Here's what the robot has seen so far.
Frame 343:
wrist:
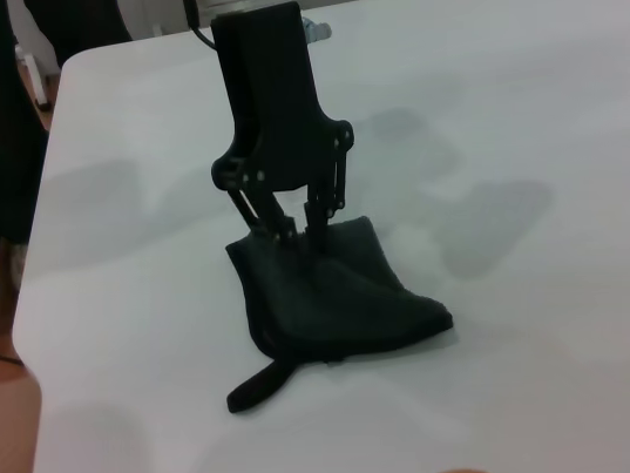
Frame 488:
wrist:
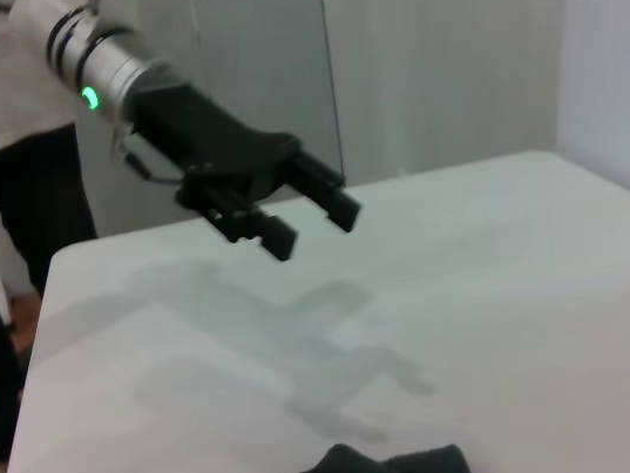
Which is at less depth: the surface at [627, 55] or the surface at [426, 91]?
the surface at [627, 55]
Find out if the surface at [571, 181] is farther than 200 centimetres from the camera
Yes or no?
no
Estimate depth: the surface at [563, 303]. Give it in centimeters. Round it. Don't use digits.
fifty-six centimetres
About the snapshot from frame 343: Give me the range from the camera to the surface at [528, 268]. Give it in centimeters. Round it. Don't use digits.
forty-four centimetres
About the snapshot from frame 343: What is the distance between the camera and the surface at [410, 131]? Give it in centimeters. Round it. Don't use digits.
fifty-six centimetres
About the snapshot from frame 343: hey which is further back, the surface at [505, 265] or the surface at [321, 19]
the surface at [321, 19]
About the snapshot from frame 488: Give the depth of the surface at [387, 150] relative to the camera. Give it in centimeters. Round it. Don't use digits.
one hundred thirty-four centimetres
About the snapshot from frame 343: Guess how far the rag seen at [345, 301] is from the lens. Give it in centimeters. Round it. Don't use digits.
forty-one centimetres
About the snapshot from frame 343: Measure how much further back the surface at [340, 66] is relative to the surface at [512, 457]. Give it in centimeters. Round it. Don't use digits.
twenty-nine centimetres
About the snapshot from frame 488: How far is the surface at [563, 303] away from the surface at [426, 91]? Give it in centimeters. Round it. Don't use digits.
sixty-three centimetres
